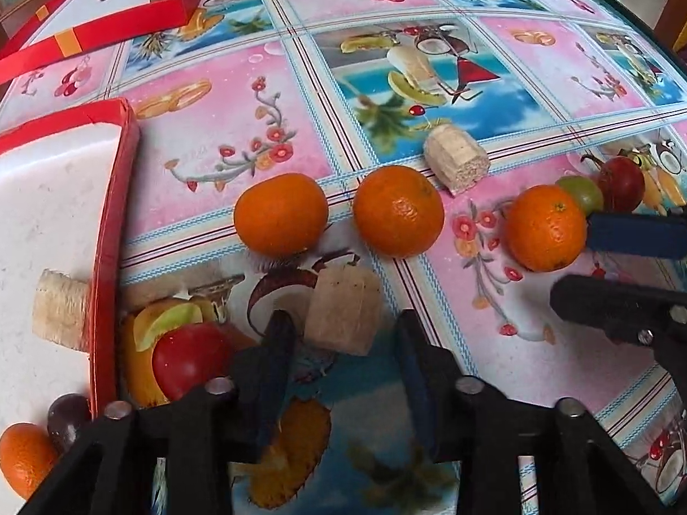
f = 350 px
With respect to the red-rimmed white tray at x=51, y=178, the green fruit at x=581, y=188 is positioned to the right in the frame.
For the red-rimmed white tray at x=51, y=178 to get to the beige puffed block at x=346, y=303, it must be dragged across the image to the right.
The way the beige puffed block at x=346, y=303 must go, vertically in the frame, to land at the red-rimmed white tray at x=51, y=178 is up.
Sliding the green fruit at x=581, y=188 over to the beige puffed block at x=346, y=303 would move it in the image in this vertical direction: down.
